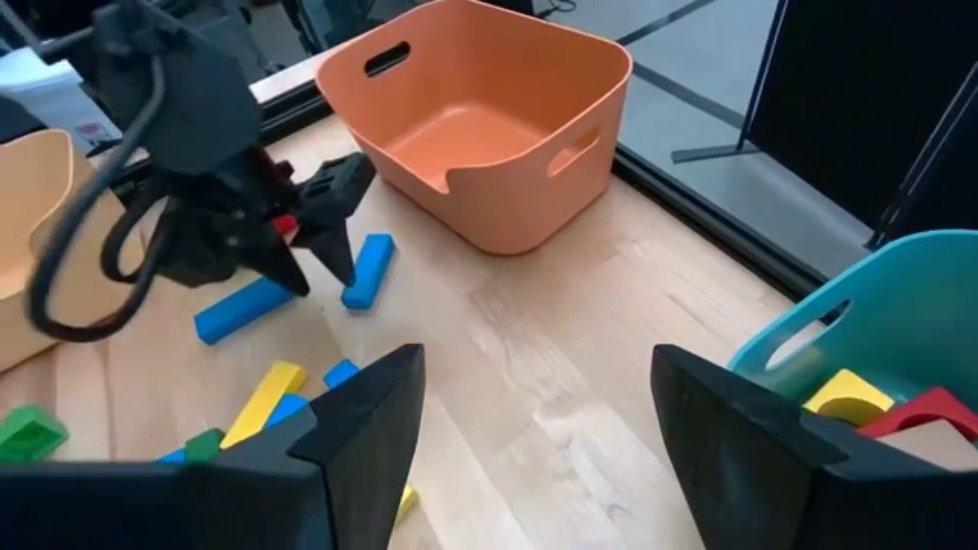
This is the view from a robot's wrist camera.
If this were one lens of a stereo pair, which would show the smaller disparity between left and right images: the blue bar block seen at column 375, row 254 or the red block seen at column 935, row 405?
the blue bar block

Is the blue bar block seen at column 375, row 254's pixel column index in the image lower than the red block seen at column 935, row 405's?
yes

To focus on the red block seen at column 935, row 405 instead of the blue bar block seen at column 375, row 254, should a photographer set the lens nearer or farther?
nearer

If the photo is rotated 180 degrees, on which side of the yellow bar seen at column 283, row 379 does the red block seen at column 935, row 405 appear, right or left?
left

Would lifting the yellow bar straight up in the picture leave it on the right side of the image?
no

